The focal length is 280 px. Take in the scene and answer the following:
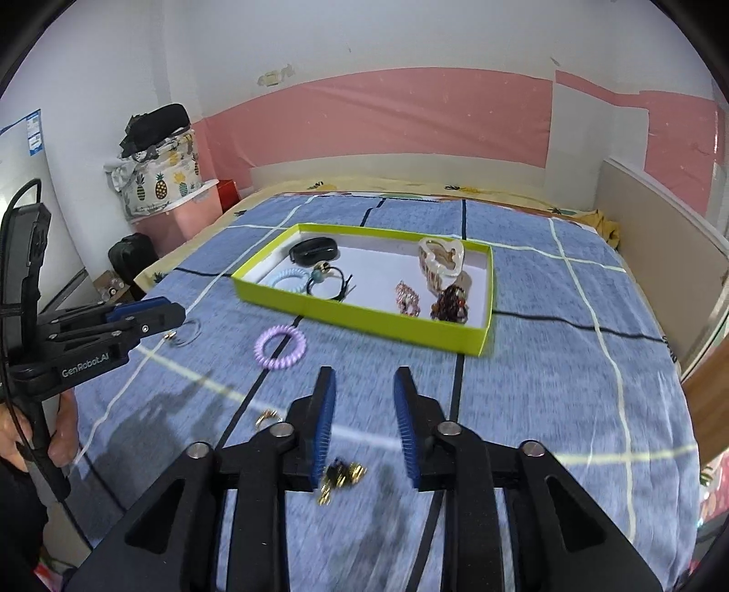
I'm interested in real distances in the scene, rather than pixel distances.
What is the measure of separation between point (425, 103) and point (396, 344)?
4.288ft

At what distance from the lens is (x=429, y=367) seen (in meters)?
0.228

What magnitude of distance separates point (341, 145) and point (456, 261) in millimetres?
1353

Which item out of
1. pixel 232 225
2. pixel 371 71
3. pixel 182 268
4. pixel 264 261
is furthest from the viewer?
pixel 371 71

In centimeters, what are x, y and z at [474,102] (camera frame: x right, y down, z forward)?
(51.4, -93.9, 96.6)

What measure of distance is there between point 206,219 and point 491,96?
1.578 meters

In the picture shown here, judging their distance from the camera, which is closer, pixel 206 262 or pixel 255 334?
pixel 255 334

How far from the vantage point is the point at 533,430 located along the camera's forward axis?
16.9 cm

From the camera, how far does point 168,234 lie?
1206mm

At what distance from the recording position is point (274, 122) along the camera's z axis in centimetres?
133.8

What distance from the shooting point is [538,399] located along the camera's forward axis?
18.8 centimetres

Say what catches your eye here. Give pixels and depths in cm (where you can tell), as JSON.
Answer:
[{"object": "small gold ring", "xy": [267, 417]}, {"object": "black band", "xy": [315, 251]}, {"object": "green tray", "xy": [364, 318], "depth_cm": 25.0}, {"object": "light blue coil", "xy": [286, 280], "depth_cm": 33.8}]

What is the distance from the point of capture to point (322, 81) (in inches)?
43.72

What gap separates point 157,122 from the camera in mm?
887

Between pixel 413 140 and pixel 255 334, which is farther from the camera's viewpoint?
pixel 413 140

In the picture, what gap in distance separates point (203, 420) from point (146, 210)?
1.445 metres

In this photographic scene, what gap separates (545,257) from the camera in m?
0.344

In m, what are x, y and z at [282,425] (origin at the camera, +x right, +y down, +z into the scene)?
(-0.025, 0.037, 0.079)
